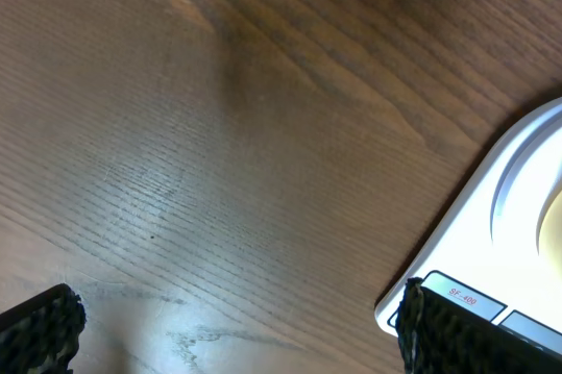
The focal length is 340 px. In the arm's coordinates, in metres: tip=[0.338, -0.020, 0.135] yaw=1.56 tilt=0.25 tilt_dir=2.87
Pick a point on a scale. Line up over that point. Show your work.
Scale: pixel (479, 264)
Going straight down, the gripper lands at: (226, 191)
Error right in the picture ≈ 0.172 m
Error up in the picture ≈ -0.046 m
Picture right, in the arm's axes = (cos(yaw), sin(yaw)) = (cos(1.56), sin(1.56)) = (0.011, 1.000)
Picture up, in the arm's axes = (-sin(yaw), cos(yaw)) = (-1.000, 0.011)
Move = error right × picture right + error up × picture up = 0.172 × (0.011, 1.000) + (-0.046) × (-1.000, 0.011) = (0.048, 0.171) m
Target = tip + move = (0.338, -0.020) + (0.048, 0.171) = (0.386, 0.151) m
Distance to move = √(0.048² + 0.171²) = 0.178 m
Already lined up (within 0.02 m)? 0.178 ≥ 0.02, so no
